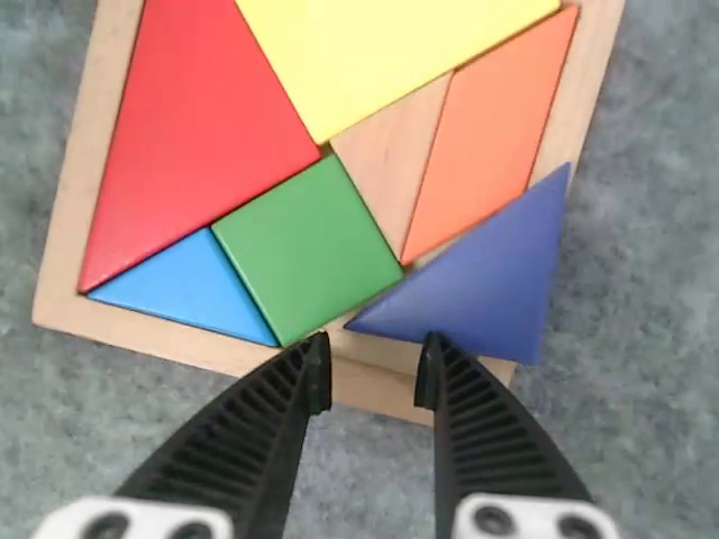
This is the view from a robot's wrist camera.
### Does the gap between the lens and point [382, 219] exceed 0.075 metres? Write 1 for yes and 0 for no.
1

### Quick one: depth of the dark blue triangle seen at [483, 282]? No need to be exact.
0.13 metres

### Find the depth of the tray seen at [69, 226]. No need to be exact.
0.13 metres

### Need depth of point [416, 21] from the camera. No need to be exact.
0.12 metres

### Next, the distance between point [416, 21] and the dark blue triangle seen at [483, 282]. No need to be exact.
0.07 metres

